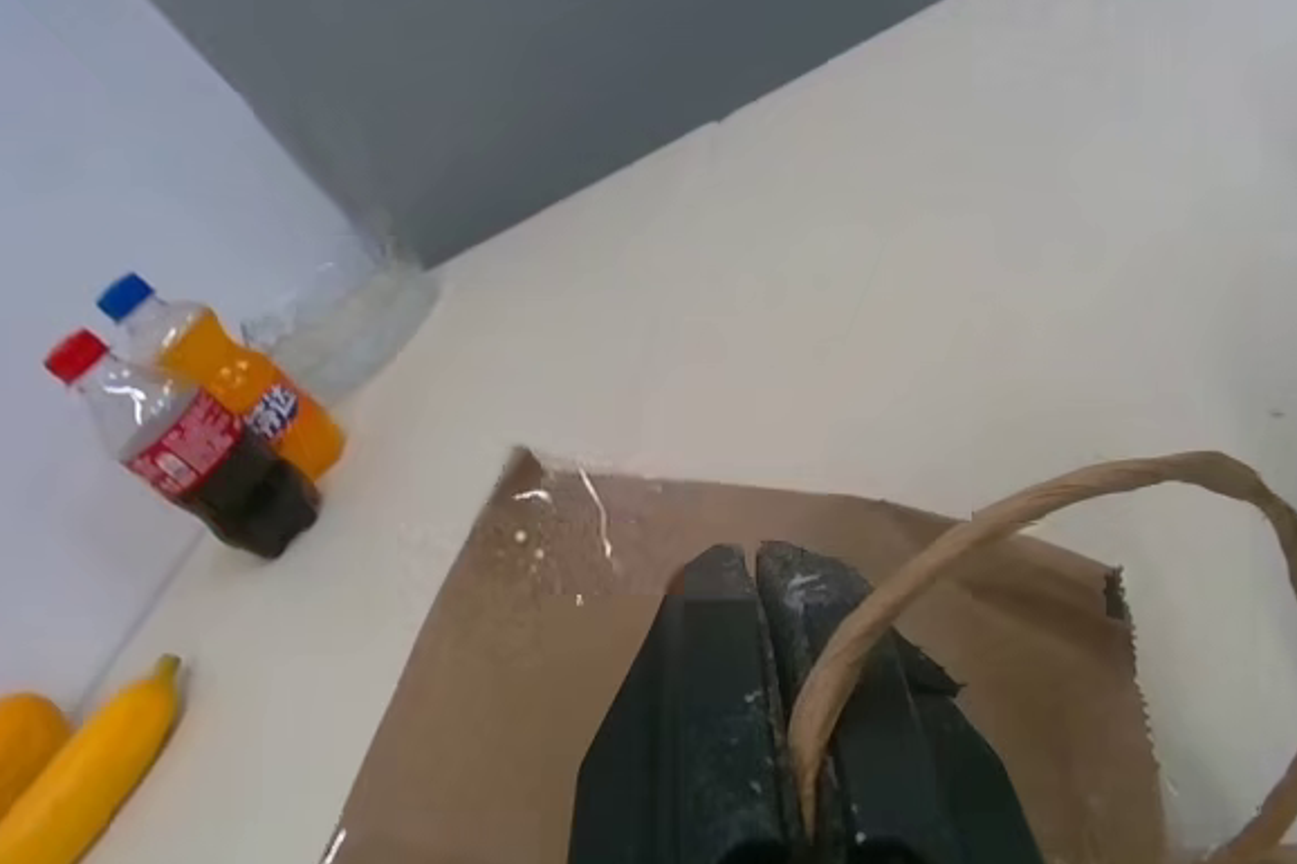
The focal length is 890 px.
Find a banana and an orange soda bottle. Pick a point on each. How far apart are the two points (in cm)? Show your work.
Banana: pixel (88, 779), depth ≈ 41.6 cm
Orange soda bottle: pixel (178, 339), depth ≈ 50.9 cm
Gap in the image plane ≈ 22.5 cm
Depth gap = 50.9 - 41.6 = 9.3 cm
Distance = sqrt(gap in the image plane^2 + depth gap^2) = sqrt(22.5^2 + 9.3^2) = 24.3 cm
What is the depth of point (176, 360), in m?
0.51
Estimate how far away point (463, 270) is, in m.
0.72
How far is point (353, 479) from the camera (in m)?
0.54
